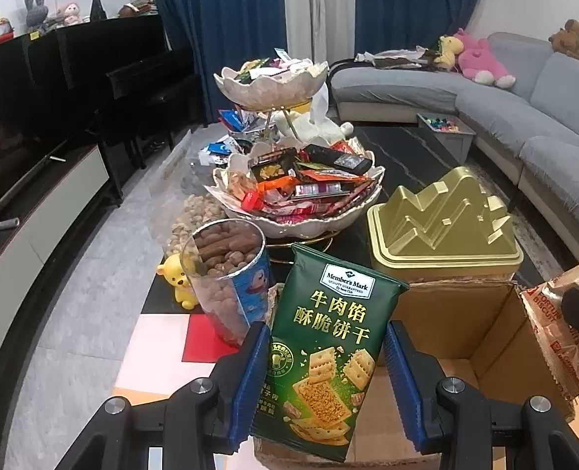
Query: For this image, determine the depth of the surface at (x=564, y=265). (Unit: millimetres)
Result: 842 mm.
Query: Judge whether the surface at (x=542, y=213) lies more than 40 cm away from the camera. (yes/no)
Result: Yes.
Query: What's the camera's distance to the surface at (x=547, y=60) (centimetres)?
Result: 118.5 cm.
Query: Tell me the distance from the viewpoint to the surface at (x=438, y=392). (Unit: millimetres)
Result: 64 mm.
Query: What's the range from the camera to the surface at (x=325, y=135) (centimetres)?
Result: 66.0 cm.
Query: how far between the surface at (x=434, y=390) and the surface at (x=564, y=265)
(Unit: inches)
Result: 51.5 in.
